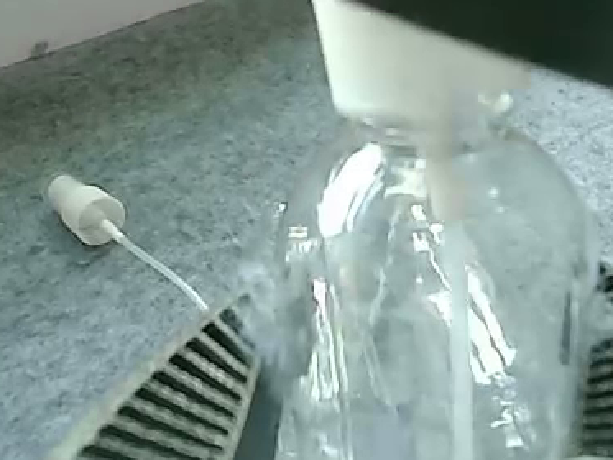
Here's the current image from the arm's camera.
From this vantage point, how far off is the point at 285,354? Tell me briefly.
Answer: The point at 285,354 has a depth from the camera of 11.4 cm.
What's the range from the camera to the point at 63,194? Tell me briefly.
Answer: The distance from the camera to the point at 63,194 is 33.9 cm.
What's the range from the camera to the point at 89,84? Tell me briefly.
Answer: Measured from the camera, the point at 89,84 is 44.9 cm away.
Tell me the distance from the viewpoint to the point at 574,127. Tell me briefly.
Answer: The distance from the camera to the point at 574,127 is 39.6 cm.
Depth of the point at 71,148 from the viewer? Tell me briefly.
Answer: The point at 71,148 lies at roughly 39.7 cm from the camera.
